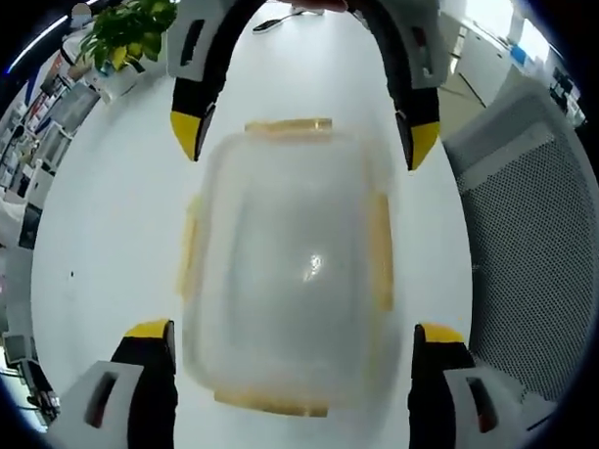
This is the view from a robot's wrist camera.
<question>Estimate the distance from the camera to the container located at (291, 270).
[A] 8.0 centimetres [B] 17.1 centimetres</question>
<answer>B</answer>
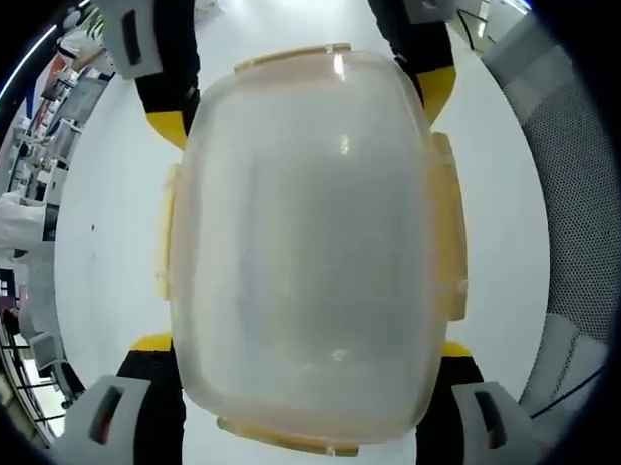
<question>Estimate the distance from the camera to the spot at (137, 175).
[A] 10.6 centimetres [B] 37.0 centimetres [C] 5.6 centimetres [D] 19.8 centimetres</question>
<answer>D</answer>
